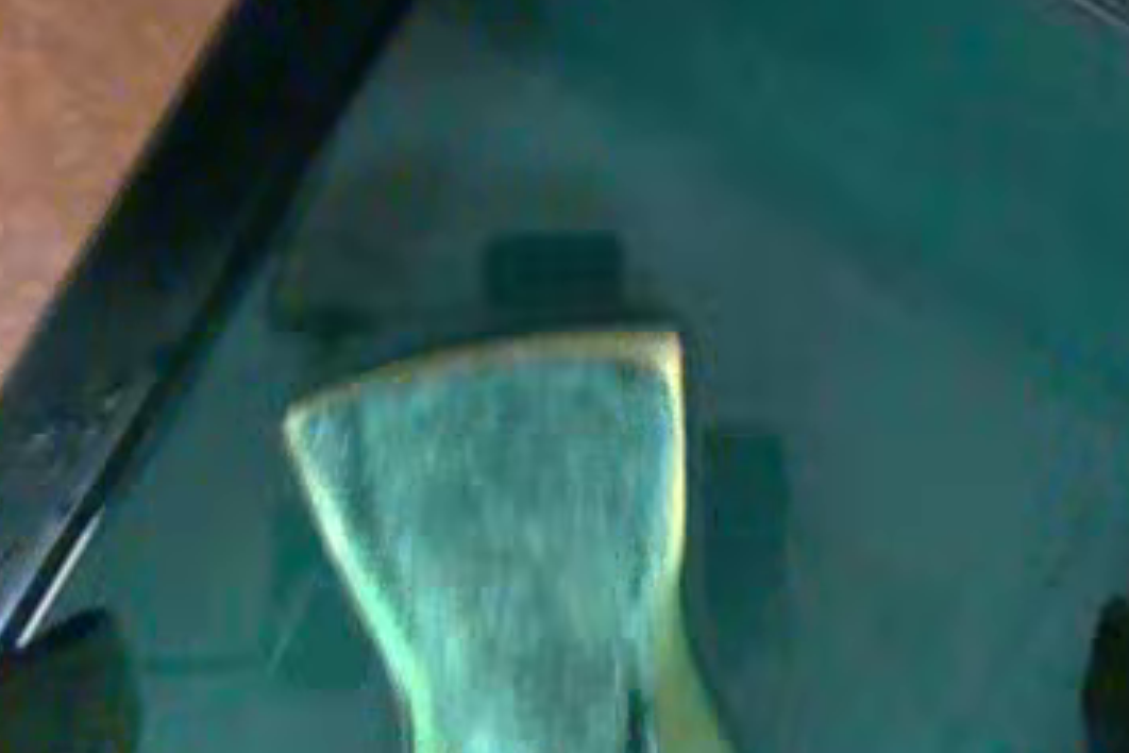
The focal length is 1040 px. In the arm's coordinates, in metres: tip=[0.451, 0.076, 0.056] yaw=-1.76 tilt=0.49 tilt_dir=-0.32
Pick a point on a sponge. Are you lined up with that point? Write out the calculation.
Sponge: pixel (505, 553)
Spot straight below the gripper: (589, 570)
Gap right in the image ≈ -0.011 m
Gap up in the image ≈ 0.002 m
Image right, in the arm's axes = (cos(yaw), sin(yaw)) = (cos(-1.76), sin(-1.76)) = (-0.188, -0.982)
Image up, in the arm's axes = (-sin(yaw), cos(yaw)) = (0.982, -0.188)
Move = gap right × image right + gap up × image up = -0.011 × (-0.188, -0.982) + 0.002 × (0.982, -0.188) = (0.004, 0.010) m
Target = tip + move = (0.451, 0.076) + (0.004, 0.010) = (0.455, 0.086) m
Distance to move = √(0.004² + 0.010²) = 0.011 m
Lined up (within 0.02 m)? 0.011 < 0.02, so yes
